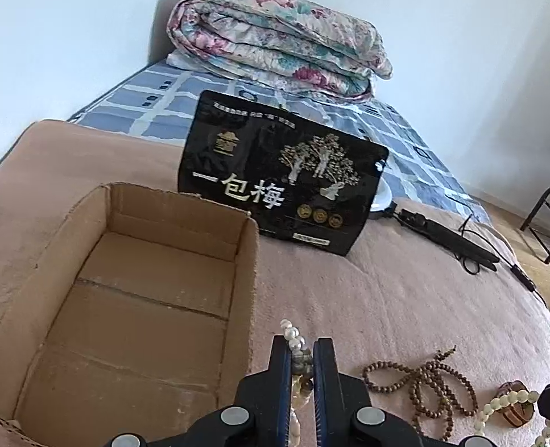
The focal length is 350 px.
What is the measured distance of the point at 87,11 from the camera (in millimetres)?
509

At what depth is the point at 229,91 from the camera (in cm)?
94.6

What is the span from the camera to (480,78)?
1.493 m

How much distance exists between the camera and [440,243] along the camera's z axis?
0.559 metres

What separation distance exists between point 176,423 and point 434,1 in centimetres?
179.5

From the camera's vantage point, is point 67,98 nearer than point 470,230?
Yes

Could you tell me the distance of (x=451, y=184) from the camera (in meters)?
0.923

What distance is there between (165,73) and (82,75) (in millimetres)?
398

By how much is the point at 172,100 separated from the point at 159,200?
52.8 centimetres

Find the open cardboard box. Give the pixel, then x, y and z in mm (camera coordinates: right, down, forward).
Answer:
(162, 217), at (-118, -8, 356)

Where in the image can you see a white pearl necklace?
[292, 334]

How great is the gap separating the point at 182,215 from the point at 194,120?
116 millimetres

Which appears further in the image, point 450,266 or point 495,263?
point 495,263

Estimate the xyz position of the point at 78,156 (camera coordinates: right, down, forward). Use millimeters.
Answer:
(-289, -104, 452)

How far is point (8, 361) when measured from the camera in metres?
0.178

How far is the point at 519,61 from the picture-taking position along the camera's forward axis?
140.3 centimetres

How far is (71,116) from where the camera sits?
0.607 meters

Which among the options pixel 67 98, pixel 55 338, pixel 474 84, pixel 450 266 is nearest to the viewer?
pixel 55 338

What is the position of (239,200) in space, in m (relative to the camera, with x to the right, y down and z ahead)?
(-0.042, -0.028, 0.415)
